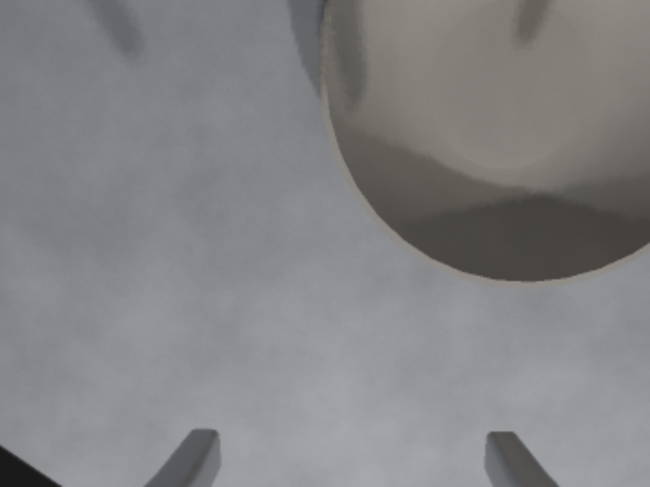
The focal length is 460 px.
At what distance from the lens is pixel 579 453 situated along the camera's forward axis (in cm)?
25.2

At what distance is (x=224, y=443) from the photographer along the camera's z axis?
0.861ft

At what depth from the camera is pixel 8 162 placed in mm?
241

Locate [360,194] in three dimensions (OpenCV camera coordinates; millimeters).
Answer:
(16, -20, 191)

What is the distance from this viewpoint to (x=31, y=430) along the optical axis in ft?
0.877

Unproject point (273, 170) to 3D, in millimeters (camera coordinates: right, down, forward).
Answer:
(-25, -36, 234)

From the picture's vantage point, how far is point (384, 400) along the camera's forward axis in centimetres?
25.3

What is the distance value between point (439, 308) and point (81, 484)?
235 millimetres

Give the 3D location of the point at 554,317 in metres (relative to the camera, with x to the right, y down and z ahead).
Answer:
(0.125, 0.040, 0.239)

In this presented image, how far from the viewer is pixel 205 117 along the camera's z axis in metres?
0.232

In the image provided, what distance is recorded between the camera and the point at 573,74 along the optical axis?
0.215 metres

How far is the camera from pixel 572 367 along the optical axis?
24.4cm

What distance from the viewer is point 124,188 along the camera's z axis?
0.788 feet

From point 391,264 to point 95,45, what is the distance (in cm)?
17.9
